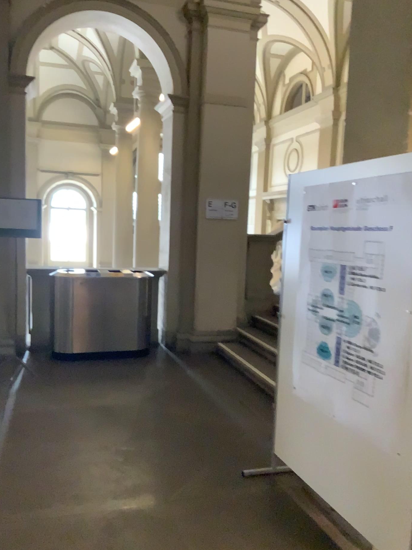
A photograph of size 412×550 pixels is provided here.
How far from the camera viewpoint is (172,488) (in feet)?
9.56

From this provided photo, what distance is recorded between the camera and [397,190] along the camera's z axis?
2.10m

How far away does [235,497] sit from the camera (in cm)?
285

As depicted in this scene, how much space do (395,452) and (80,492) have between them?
180 centimetres

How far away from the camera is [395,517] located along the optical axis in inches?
82.9

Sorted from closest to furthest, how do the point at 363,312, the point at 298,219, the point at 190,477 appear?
the point at 363,312, the point at 298,219, the point at 190,477

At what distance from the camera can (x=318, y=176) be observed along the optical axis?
2.68 metres

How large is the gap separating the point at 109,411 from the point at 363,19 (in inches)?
132

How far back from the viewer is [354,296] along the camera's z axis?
7.82 feet

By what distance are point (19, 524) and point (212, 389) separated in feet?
7.99

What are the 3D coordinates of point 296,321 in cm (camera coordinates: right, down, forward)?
(55, 28, 296)

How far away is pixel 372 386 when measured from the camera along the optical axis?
225cm

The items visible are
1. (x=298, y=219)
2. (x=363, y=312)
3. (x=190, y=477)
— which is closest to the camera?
(x=363, y=312)

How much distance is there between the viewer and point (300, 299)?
2899 mm

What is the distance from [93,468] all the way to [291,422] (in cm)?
131

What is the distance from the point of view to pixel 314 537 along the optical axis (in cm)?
251

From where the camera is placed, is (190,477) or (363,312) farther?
(190,477)

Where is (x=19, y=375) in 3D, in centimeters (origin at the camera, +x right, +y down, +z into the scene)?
(-185, 100, 479)

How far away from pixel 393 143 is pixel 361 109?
0.37 metres

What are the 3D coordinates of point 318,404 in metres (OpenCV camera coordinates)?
(0.63, 0.72, 2.68)

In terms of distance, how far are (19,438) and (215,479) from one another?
1.49m
